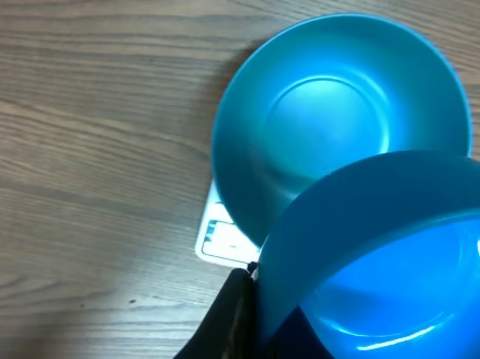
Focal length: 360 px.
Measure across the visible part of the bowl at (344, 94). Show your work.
Physical size ≈ 15.6 cm
Opposite edges: (212, 163), (447, 61)
Size in pixels = √((447 − 212)² + (163 − 61)²) = 256 px
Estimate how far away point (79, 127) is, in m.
0.308
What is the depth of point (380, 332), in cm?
11.9
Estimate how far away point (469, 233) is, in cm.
10.7
